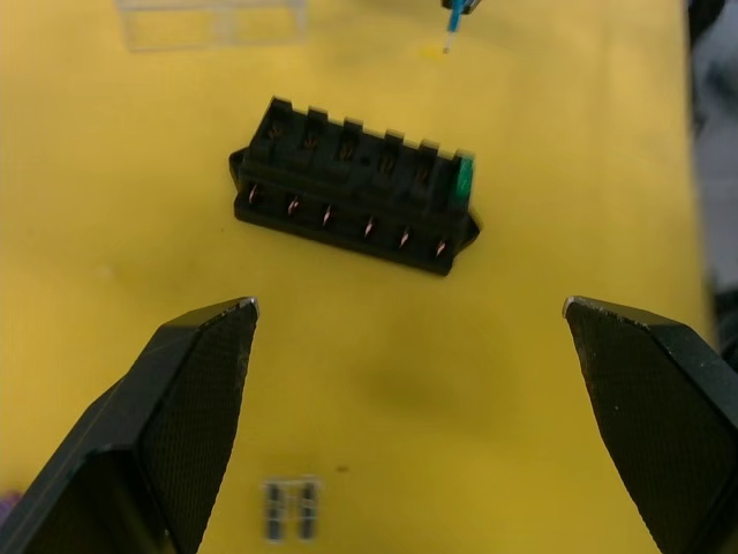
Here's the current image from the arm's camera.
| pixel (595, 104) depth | 10.8 in. |
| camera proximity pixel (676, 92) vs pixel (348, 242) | Pixel (348, 242). |
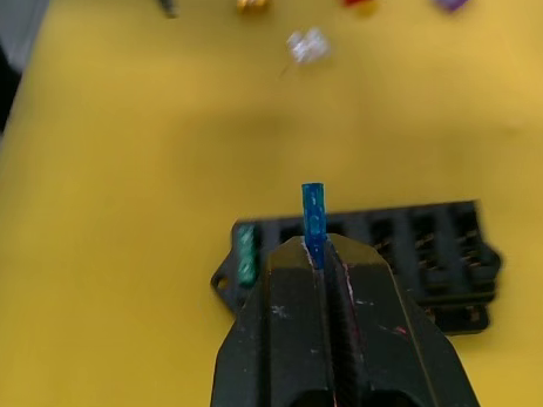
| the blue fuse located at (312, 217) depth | 3.7 in. |
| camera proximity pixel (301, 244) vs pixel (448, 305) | Pixel (301, 244). |
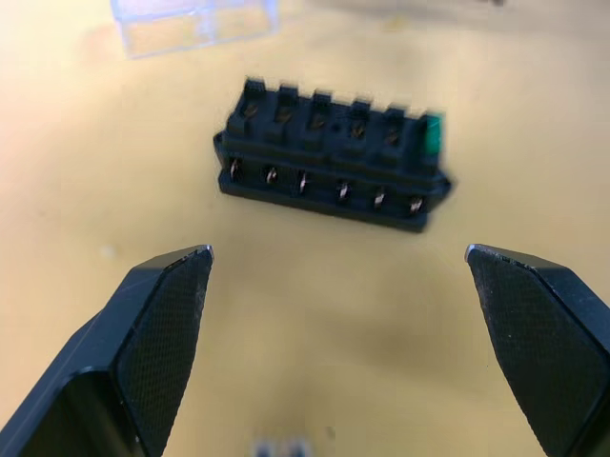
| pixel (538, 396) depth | 2.8 in. |
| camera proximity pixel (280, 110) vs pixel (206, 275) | Pixel (206, 275). |
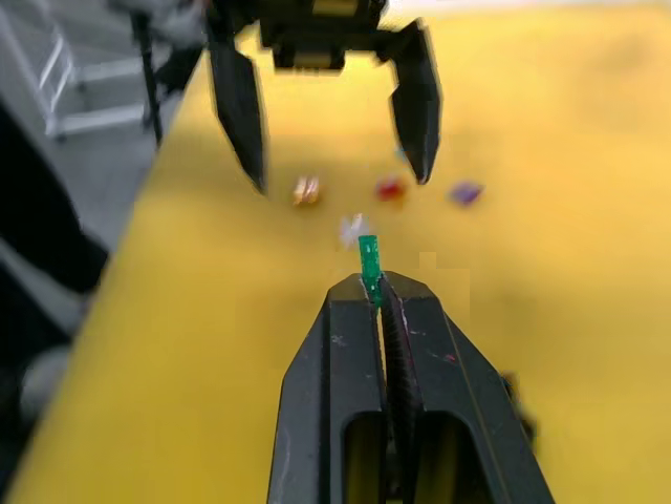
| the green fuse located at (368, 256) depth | 3.9 in. |
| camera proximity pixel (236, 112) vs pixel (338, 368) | Pixel (338, 368). |
